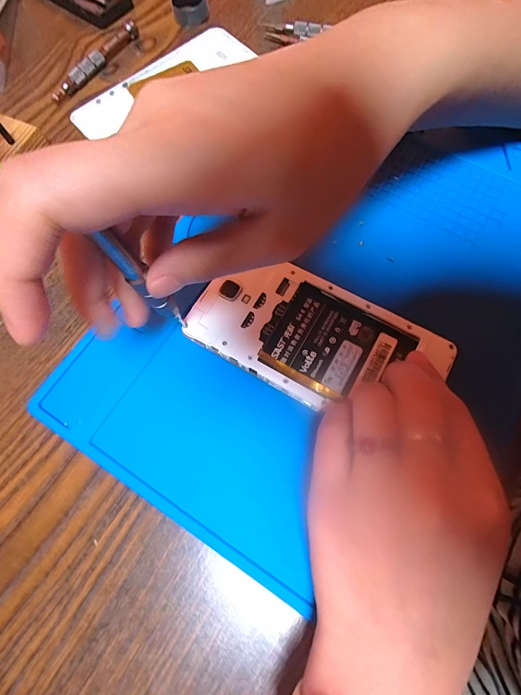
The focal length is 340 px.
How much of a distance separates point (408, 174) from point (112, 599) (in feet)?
0.989

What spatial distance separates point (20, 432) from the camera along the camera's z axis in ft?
0.607

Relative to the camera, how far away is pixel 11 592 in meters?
0.162

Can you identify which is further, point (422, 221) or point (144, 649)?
point (422, 221)

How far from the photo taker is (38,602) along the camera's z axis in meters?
0.160

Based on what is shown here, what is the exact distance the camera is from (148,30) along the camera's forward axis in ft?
0.942

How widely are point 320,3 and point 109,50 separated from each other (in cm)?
18.5

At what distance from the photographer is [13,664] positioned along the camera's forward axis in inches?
6.02

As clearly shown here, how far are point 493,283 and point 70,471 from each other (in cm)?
26.4

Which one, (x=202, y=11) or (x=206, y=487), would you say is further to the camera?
(x=202, y=11)

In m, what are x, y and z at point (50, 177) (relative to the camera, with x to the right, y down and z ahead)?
(-0.046, -0.037, 0.074)

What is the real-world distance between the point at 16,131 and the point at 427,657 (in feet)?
1.179

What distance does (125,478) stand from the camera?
0.173m

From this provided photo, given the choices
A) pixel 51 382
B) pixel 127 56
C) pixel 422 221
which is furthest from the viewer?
pixel 127 56

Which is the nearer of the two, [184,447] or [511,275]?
[184,447]

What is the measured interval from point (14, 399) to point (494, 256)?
299 mm

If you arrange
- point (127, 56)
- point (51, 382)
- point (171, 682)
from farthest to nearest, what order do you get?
1. point (127, 56)
2. point (51, 382)
3. point (171, 682)

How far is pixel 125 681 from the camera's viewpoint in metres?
0.150

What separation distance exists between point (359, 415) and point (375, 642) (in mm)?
78

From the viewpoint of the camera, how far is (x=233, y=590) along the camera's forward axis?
0.159m

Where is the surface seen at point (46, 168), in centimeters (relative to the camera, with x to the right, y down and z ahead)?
(-4.7, -3.9, 7.4)

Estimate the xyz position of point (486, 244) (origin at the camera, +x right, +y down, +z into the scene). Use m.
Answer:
(0.144, -0.066, 0.216)

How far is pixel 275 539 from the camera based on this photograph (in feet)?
0.550
